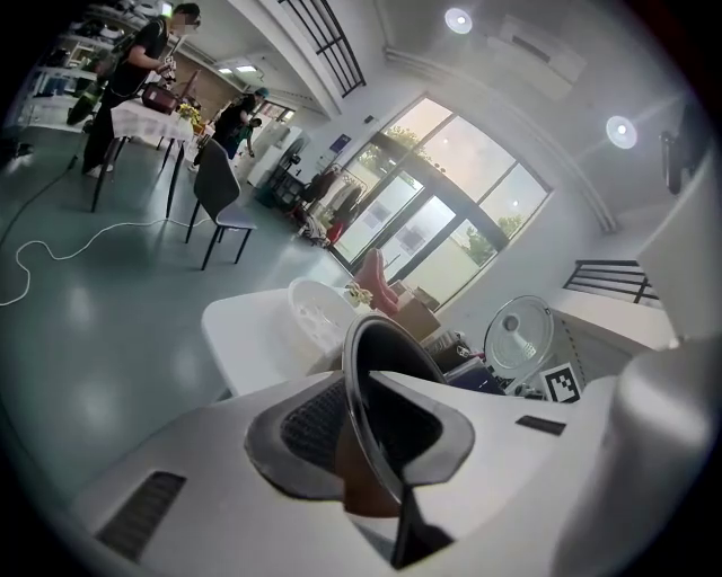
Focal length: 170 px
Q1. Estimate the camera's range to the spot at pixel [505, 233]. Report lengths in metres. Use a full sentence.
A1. From the lens, the spot at pixel [505, 233] is about 2.518 m away.

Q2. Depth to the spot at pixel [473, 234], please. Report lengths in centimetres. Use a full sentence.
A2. The camera sees the spot at pixel [473, 234] at a depth of 275.4 cm.

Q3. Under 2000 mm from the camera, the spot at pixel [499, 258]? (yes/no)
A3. No.

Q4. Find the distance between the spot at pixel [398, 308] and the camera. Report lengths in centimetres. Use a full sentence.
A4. The depth of the spot at pixel [398, 308] is 202.1 cm.

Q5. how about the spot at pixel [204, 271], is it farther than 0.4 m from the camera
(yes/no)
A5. Yes.

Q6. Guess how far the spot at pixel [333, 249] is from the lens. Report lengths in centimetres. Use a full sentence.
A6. The spot at pixel [333, 249] sits 357.0 cm from the camera.

